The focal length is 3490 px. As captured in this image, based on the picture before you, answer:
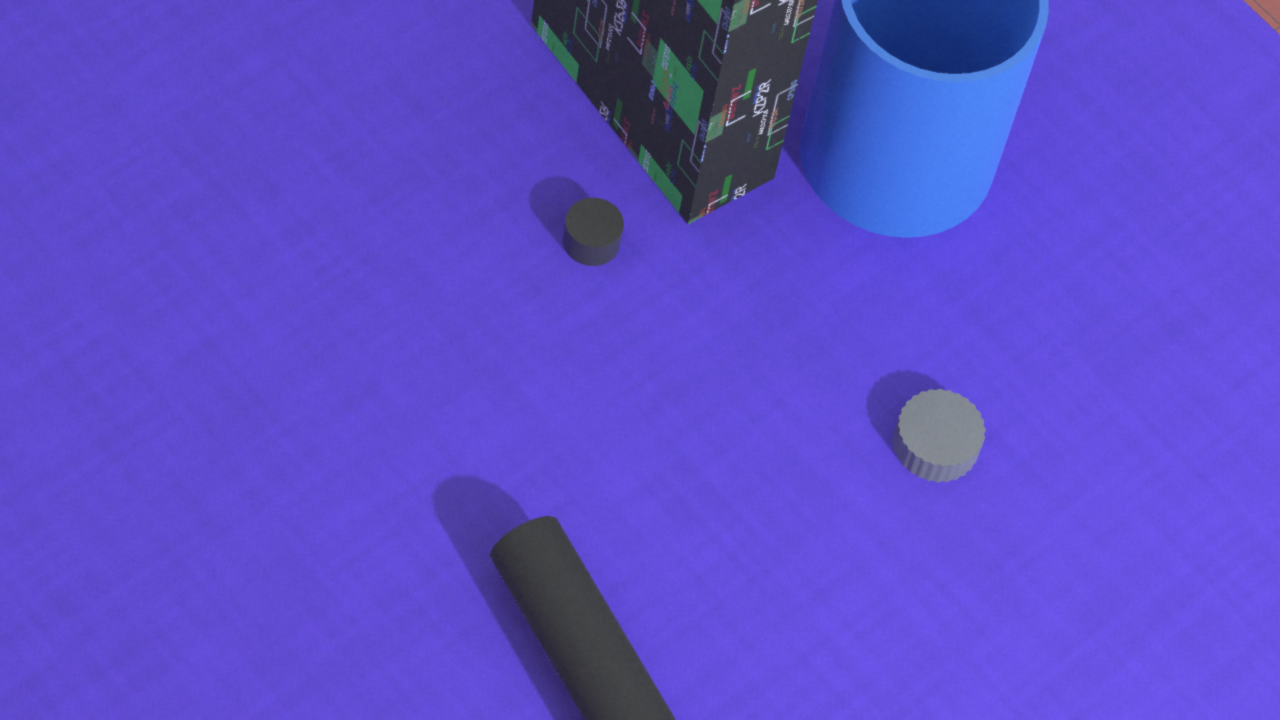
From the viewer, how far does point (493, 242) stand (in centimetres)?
118.2

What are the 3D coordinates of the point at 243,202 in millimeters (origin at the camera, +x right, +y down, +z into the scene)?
(-134, -53, 1180)

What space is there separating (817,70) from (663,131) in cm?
5.6

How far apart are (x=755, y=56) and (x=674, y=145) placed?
6.2 centimetres

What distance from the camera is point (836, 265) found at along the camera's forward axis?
119.1 cm

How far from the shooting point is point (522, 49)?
4.013ft

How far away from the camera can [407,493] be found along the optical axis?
1131mm

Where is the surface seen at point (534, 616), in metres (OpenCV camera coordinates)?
(-0.033, 0.080, 1.093)

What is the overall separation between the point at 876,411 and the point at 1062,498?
0.223 ft

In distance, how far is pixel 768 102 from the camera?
45.43 inches

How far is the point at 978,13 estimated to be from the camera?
1.19 metres

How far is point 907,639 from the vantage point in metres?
1.12

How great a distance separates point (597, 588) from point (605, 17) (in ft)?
0.66

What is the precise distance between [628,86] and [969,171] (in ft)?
0.39

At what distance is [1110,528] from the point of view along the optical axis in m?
1.15

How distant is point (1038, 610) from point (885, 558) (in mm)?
52

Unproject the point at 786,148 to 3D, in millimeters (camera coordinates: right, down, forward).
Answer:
(51, -74, 1213)

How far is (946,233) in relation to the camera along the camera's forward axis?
47.33 inches
